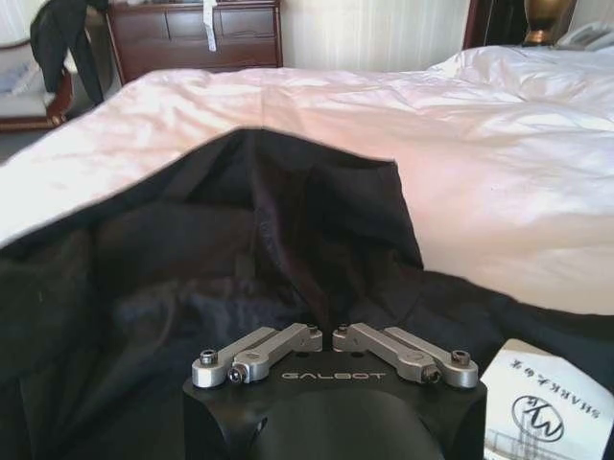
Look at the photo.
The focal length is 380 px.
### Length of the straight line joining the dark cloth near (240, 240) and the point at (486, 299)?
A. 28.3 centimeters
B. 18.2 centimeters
B

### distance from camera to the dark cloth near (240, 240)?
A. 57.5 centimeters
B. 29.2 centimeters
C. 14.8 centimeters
B

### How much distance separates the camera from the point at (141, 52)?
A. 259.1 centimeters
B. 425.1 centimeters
A

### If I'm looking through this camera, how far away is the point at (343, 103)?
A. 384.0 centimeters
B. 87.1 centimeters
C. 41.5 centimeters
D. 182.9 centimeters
B

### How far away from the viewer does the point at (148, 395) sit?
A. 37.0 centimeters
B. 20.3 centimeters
B

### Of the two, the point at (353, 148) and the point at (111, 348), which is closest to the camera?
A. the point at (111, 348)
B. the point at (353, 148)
A

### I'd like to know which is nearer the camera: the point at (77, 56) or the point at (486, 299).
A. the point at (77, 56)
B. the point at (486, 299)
B

